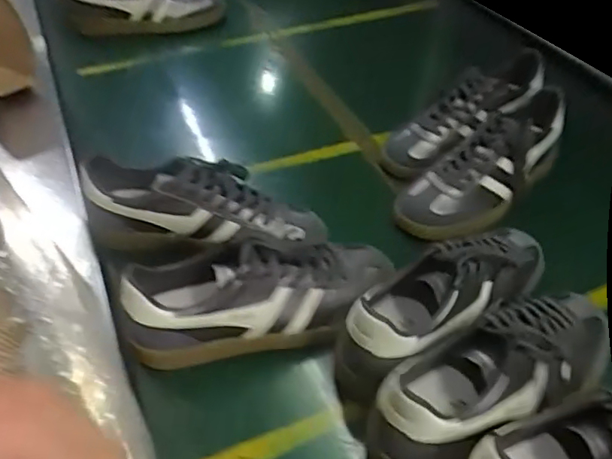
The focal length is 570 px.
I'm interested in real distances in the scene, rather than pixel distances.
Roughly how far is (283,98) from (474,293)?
831mm

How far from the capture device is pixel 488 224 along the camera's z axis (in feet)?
2.198

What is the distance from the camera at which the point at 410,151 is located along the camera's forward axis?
72.8 centimetres

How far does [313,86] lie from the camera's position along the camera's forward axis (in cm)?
122.3

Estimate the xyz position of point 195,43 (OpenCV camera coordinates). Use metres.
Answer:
(-0.195, -0.327, 1.002)

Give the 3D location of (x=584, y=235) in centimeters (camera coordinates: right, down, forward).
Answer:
(31.6, 0.6, 64.7)

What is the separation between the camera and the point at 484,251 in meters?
0.516

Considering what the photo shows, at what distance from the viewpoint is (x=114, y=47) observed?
1.012 meters

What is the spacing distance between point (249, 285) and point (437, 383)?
185 mm

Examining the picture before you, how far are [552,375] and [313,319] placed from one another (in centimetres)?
22.2

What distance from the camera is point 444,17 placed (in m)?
1.164

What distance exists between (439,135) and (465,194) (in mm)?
116

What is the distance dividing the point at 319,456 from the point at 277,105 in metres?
0.944

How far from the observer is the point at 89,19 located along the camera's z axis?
101.0 centimetres

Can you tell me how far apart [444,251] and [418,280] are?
3.5cm

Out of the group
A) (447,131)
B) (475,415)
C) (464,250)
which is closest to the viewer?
(475,415)

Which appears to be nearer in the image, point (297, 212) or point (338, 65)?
point (297, 212)

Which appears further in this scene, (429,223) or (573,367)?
(429,223)

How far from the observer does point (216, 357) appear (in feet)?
1.772

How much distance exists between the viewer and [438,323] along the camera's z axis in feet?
1.635

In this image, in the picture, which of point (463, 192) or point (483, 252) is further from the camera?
point (463, 192)

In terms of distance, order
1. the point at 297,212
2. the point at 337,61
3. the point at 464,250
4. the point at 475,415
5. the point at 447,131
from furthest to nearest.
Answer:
1. the point at 337,61
2. the point at 447,131
3. the point at 297,212
4. the point at 464,250
5. the point at 475,415

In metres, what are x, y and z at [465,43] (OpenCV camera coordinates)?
(0.353, -0.413, 1.264)
